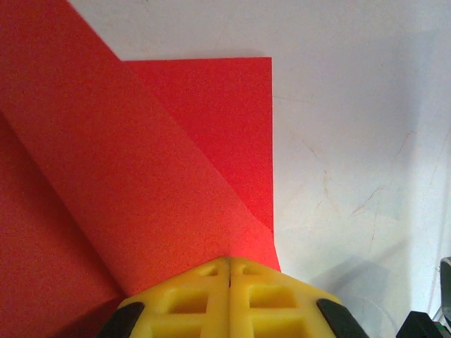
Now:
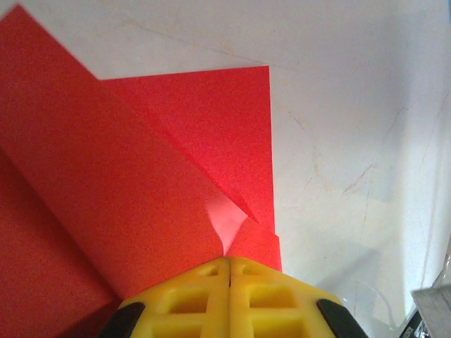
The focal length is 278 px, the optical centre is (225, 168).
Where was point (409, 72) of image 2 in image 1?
[418, 97]
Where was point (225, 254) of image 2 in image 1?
moved
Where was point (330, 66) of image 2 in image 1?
[341, 97]
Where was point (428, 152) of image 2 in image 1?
[437, 172]
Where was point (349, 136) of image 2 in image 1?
[358, 160]
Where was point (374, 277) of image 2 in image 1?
[381, 296]
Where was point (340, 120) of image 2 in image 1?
[350, 145]
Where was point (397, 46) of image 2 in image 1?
[406, 74]
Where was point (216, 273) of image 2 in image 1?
on the gripper
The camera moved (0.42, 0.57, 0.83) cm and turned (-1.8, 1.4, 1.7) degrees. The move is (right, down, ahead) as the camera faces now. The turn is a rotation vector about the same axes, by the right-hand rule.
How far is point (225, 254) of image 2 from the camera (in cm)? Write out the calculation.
In image 1: it moved, so can't triangulate
Depth by eye ~ 9.0 cm
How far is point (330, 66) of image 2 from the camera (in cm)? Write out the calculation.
In image 1: (341, 97)
Lens distortion: small
Without the rotation = (341, 97) rotated by (1.8, -1.4, -1.7) degrees = (332, 85)
Parallax in y = 85 - 66 = 19 px
Pixels from centre = 85 - 168 = -83 px
Depth = (focal length * move down - pixels from centre * move ahead) / parallax = (278 * 0.57 - (-83) * 0.83) / 19 = (158.46 - (-68.89)) / 19 = 227.35 / 19 = 12.0 cm
